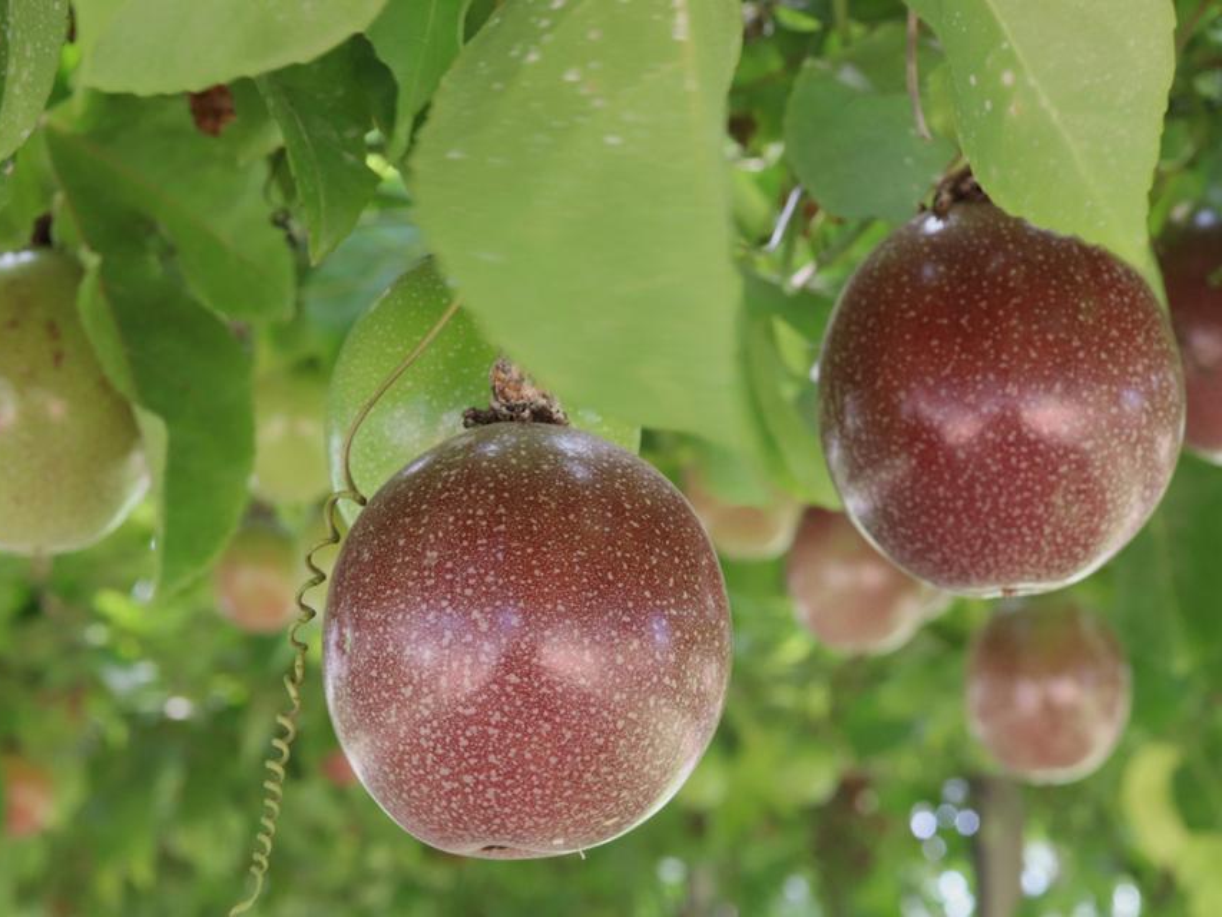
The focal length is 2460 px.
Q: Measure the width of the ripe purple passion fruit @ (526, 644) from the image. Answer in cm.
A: Looks like 6 centimeters.
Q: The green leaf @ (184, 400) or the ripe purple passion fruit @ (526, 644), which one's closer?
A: Should be the ripe purple passion fruit.
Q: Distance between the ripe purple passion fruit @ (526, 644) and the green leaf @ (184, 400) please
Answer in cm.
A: The distance is about 14 centimeters.
